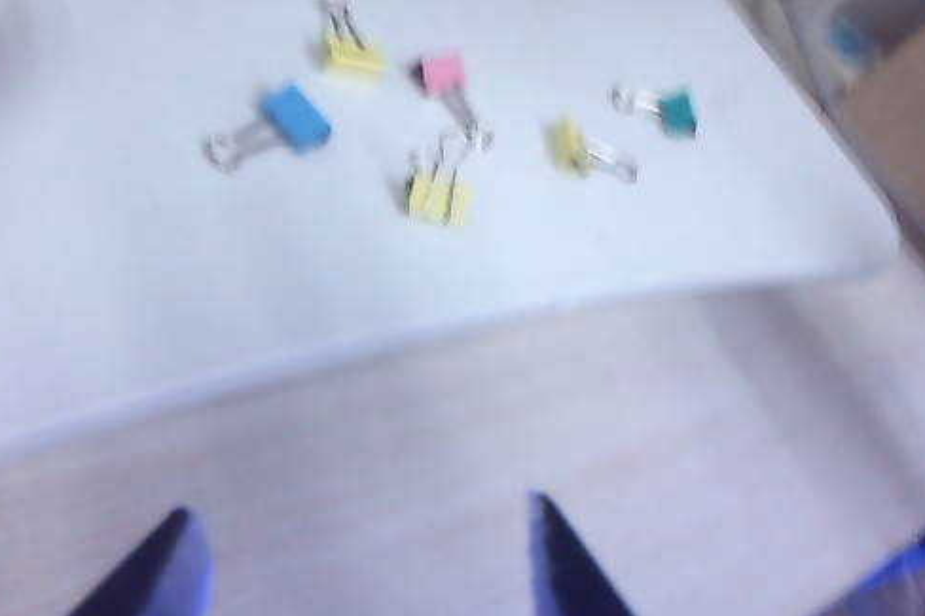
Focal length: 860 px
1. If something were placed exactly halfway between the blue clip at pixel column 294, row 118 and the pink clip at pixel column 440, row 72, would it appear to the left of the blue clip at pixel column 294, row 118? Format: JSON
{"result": "no"}
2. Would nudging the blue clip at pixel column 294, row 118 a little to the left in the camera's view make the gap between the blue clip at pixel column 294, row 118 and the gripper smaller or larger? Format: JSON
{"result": "larger"}
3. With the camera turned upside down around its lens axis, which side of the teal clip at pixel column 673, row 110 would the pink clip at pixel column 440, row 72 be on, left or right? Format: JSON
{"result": "right"}
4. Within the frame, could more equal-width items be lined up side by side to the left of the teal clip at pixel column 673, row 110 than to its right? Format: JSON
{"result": "yes"}
